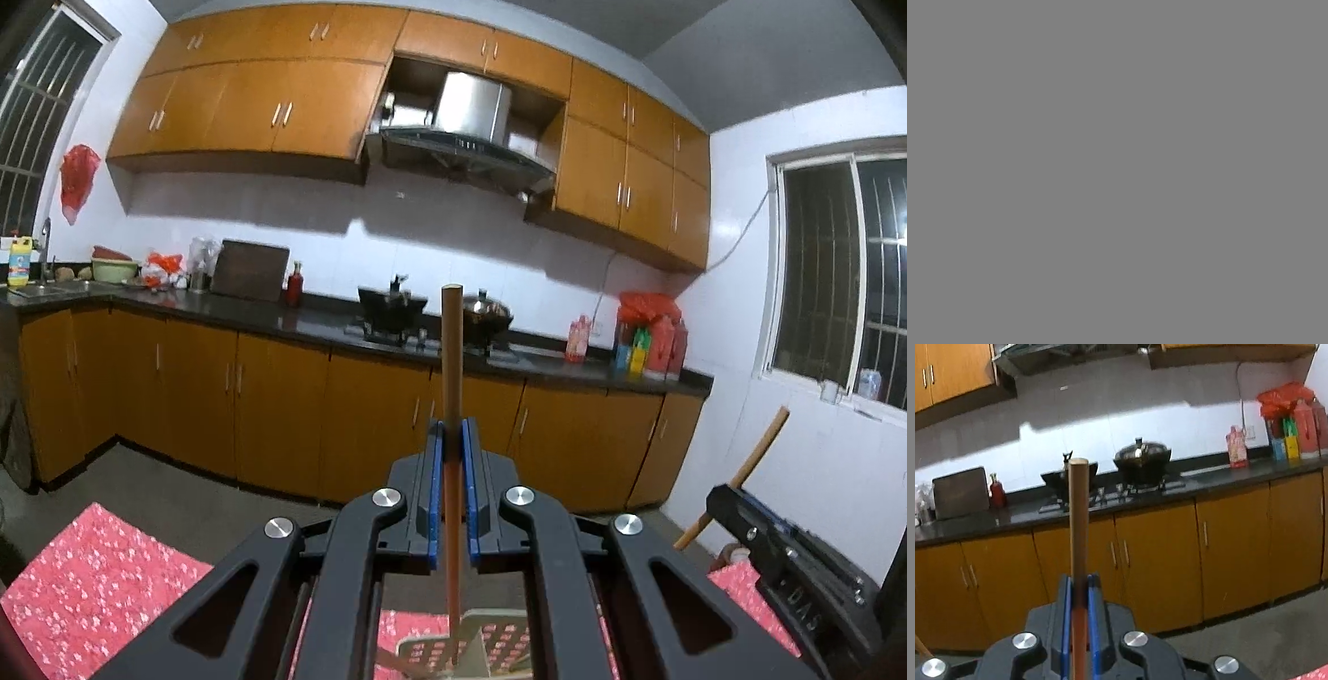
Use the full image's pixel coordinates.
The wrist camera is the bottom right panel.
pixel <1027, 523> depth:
128.5 centimetres.
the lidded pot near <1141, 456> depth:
147.2 centimetres.
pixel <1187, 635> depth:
145.1 centimetres.
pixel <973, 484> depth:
175.0 centimetres.
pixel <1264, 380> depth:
179.2 centimetres.
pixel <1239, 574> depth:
140.8 centimetres.
